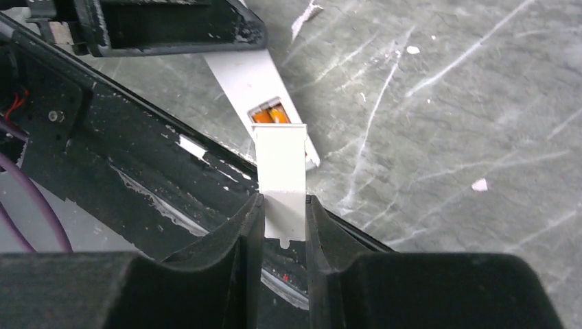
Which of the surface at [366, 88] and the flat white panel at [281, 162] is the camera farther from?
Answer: The surface at [366, 88]
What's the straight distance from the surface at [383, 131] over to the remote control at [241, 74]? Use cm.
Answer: 11.0 centimeters
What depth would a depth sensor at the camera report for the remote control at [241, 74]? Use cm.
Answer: 17.9 centimeters
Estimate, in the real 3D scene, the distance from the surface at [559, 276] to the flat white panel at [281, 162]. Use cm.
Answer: 20.7 centimeters
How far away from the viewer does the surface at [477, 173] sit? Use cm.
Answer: 20.7 centimeters
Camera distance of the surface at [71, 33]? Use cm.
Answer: 12.9 centimeters
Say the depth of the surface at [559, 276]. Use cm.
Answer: 19.7 centimeters
